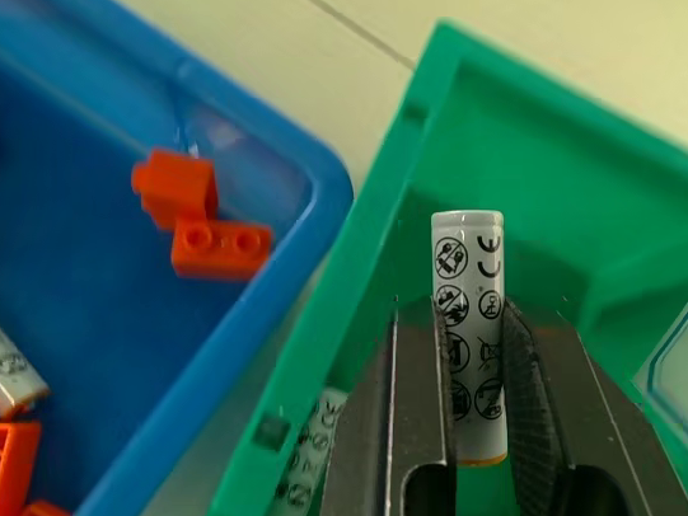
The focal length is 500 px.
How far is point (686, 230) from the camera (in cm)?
16.3
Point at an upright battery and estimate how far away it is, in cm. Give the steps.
Position in the image: (468, 268)
Opposite edges: (467, 210), (471, 465)
Apparent span = √((471 − 467)² + (465 − 210)²) = 255 px
Actual span ≈ 4.6 cm
Depth = focal length × actual span ÷ apparent span = 500 × 4.6 ÷ 255 = 9.0 cm
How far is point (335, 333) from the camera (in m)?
0.119
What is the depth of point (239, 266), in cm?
16.8
